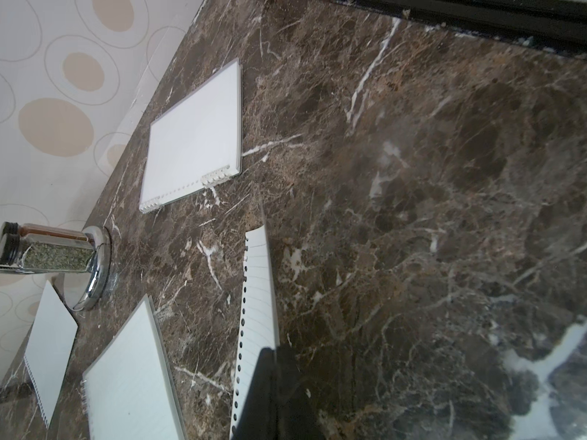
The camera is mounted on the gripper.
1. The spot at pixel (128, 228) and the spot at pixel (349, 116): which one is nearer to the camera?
Pretty sure it's the spot at pixel (349, 116).
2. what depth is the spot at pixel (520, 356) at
About 142 mm.
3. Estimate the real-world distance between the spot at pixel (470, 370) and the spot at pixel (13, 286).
Best guess: 846 mm.
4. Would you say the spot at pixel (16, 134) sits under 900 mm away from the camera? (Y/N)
Y
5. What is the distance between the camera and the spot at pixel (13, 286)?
It's about 524 mm away.
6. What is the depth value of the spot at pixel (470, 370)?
About 150 mm.
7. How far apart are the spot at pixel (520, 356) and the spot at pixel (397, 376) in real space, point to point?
I get 65 mm.
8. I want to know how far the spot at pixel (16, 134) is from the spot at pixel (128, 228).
~255 mm
